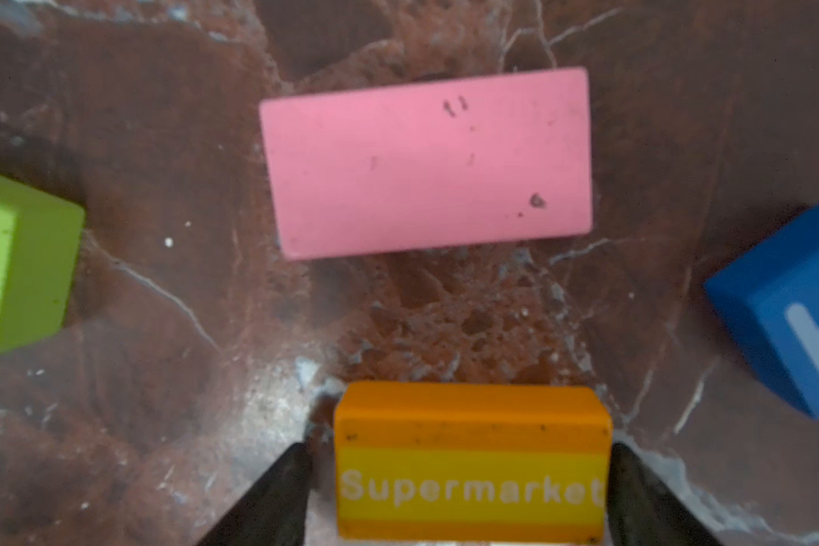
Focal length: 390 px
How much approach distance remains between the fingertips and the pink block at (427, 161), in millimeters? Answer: About 11 mm
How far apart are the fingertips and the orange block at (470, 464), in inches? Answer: About 0.6 in
